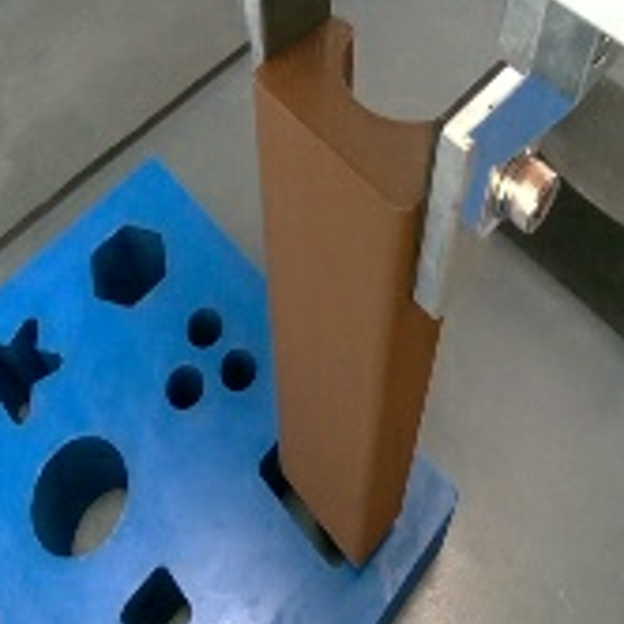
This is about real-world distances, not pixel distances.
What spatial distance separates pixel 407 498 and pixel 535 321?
14.5 centimetres

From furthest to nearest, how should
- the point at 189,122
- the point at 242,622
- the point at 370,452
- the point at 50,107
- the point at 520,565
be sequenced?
the point at 189,122
the point at 50,107
the point at 520,565
the point at 242,622
the point at 370,452

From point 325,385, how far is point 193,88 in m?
0.322

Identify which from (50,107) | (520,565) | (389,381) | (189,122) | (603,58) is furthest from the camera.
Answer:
(189,122)

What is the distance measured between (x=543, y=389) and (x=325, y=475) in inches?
6.93

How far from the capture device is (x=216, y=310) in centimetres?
30.4

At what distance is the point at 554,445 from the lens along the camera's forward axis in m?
0.319

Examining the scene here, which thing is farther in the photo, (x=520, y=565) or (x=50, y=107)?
(x=50, y=107)

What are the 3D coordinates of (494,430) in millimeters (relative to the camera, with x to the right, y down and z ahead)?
(101, 49, 324)

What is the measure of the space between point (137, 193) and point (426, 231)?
25.6 centimetres

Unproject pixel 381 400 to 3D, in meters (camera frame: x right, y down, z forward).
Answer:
(0.019, 0.018, 0.158)

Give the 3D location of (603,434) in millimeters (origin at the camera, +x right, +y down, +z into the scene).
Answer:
(161, 51, 321)

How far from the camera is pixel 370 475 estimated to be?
7.33 inches

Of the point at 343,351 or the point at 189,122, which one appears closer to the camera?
the point at 343,351

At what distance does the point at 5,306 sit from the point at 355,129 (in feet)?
0.818

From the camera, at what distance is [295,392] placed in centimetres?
19.9

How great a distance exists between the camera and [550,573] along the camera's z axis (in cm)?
29.0

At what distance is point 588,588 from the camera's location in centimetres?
28.7

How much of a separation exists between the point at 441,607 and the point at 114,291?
0.733 feet

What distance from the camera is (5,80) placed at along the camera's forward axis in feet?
1.252

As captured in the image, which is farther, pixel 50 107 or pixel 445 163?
pixel 50 107

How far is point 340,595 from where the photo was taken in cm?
24.2

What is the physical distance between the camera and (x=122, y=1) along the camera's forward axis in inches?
16.27
